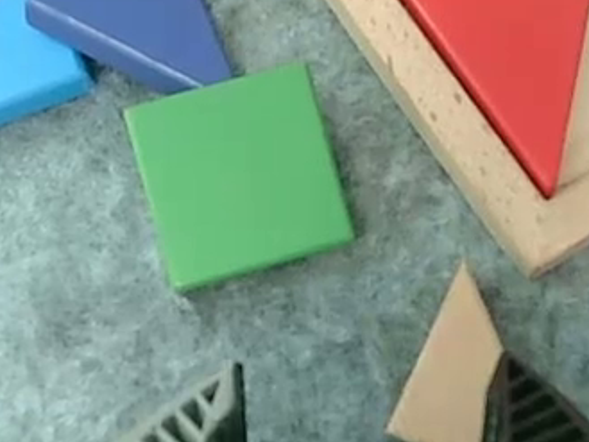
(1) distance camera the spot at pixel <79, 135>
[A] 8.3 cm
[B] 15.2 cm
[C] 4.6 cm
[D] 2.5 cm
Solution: B
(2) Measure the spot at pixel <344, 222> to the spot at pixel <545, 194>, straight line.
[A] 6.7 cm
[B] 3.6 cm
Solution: B
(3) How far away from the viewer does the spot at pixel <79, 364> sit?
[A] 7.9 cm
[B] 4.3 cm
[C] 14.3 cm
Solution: C
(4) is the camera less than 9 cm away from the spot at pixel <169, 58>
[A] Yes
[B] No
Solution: B
